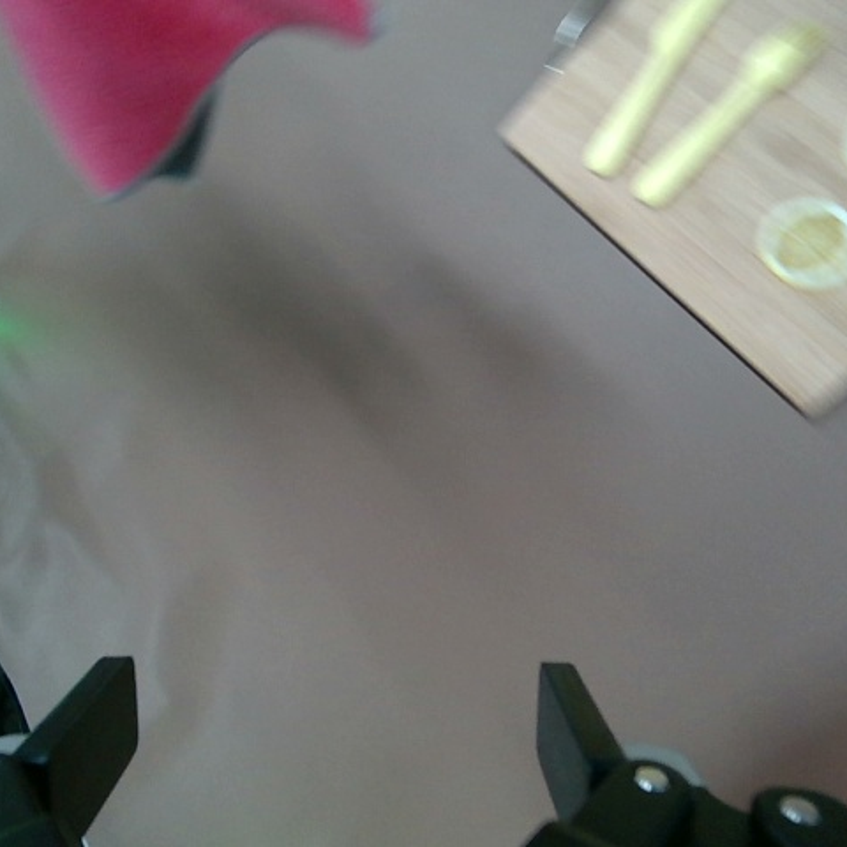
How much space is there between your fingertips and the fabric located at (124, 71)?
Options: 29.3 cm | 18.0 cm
29.3 cm
